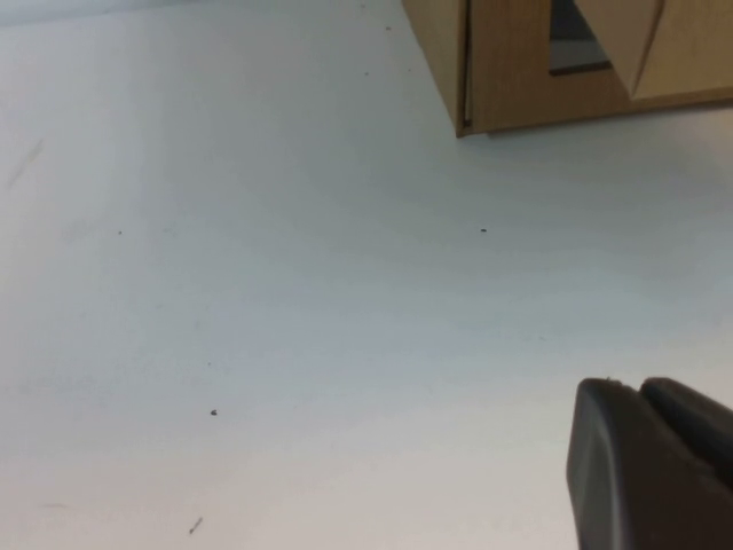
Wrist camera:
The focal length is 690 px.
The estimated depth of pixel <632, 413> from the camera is 10.3 cm.
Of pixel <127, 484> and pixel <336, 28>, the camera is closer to pixel <127, 484>.
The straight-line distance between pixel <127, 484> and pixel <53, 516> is 3.2 cm.
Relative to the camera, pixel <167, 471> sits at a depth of 30.6 cm.
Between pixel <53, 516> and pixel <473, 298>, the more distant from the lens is pixel <473, 298>.
